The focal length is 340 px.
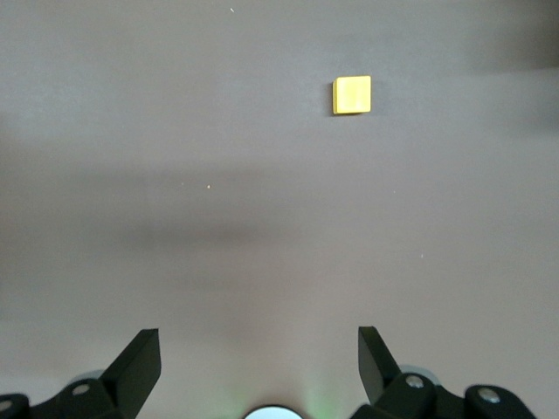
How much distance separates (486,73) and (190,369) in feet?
2.413

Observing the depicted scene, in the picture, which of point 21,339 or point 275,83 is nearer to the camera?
point 275,83

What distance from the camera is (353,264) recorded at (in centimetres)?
59.7

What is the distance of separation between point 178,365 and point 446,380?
1.722ft

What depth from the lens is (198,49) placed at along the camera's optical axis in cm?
51.6

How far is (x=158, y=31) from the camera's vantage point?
512 mm

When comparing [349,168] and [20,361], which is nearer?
[349,168]

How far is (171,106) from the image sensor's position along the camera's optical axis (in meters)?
0.540

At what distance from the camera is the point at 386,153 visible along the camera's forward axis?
54.6 centimetres

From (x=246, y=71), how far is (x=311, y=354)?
52.1 cm

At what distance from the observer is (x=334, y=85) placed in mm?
500

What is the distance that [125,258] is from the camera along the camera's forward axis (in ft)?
2.000

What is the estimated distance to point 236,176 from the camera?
565 millimetres

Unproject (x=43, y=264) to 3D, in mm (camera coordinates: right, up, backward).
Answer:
(-441, -98, -619)

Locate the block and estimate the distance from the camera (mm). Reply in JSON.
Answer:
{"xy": [352, 94], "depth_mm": 489}

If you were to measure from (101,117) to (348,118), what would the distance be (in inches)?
15.77

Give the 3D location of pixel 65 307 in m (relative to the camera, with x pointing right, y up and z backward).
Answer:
(-0.413, -0.185, -0.640)

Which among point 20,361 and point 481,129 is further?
point 20,361
